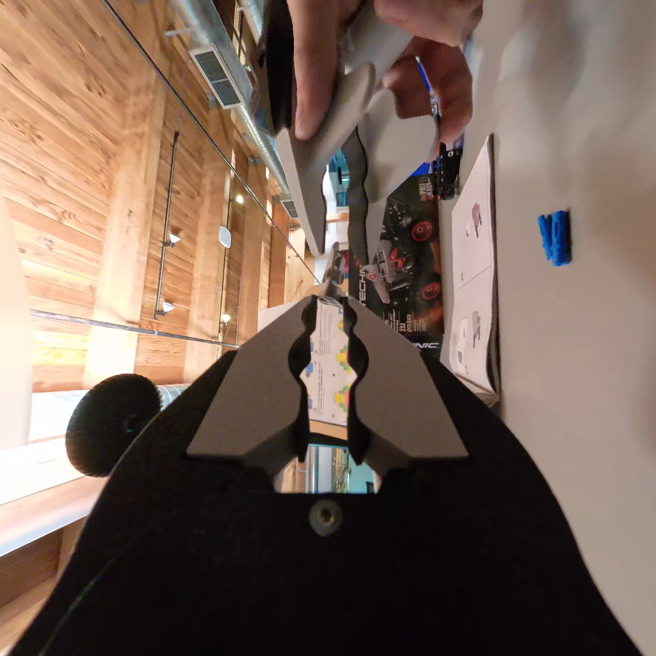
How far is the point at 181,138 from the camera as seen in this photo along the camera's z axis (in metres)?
3.64

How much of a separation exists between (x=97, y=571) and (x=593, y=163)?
186mm

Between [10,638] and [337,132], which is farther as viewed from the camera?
[10,638]

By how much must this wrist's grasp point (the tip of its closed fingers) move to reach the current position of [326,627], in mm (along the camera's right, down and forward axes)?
(0, 56, -114)

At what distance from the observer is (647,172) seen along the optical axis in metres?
0.08

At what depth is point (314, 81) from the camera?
0.407 ft

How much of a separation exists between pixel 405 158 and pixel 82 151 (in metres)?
3.53

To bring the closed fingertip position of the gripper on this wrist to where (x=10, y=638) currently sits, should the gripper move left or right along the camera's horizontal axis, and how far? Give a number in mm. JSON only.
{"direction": "left", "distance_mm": 2235}

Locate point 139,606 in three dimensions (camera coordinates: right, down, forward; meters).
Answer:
(-0.028, 0.041, 0.040)

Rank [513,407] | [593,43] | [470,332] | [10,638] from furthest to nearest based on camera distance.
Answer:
[10,638] → [470,332] → [513,407] → [593,43]

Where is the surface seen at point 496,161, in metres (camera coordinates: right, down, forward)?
(0.123, -0.122, 0.201)

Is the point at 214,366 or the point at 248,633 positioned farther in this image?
the point at 214,366

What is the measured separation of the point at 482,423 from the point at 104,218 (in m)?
3.55

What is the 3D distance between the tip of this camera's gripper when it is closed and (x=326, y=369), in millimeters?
477

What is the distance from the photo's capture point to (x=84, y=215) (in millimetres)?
2474

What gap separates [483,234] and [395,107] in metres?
0.12

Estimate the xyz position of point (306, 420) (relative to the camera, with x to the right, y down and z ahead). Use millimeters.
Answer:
(-6, 26, 76)

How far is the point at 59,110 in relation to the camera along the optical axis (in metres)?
2.28

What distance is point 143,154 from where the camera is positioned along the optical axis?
2.71m

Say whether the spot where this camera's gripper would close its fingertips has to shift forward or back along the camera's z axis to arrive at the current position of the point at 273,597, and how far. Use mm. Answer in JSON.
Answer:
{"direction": "back", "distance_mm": 112}

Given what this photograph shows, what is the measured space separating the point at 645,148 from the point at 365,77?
9.9 centimetres

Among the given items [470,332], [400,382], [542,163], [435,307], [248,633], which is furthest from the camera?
[435,307]

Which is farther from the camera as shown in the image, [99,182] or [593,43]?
[99,182]

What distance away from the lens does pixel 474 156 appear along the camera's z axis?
9.81 inches

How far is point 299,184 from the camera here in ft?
0.46

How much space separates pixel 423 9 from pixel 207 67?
439.1 cm

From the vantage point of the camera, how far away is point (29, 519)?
156.2cm
